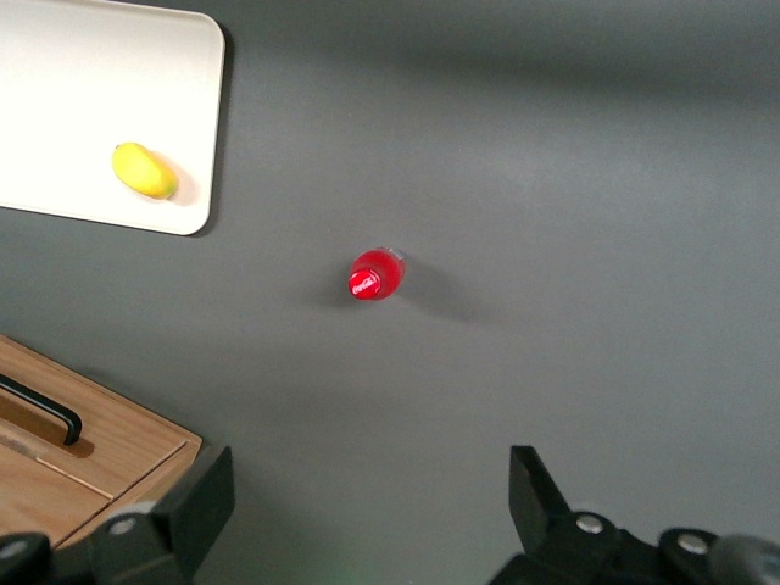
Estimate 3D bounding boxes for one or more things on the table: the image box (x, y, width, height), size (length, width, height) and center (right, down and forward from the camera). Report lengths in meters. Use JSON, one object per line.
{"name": "red coca-cola bottle", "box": [349, 247, 57, 54], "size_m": [0.045, 0.043, 0.178], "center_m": [-0.009, -0.024, 0.500]}

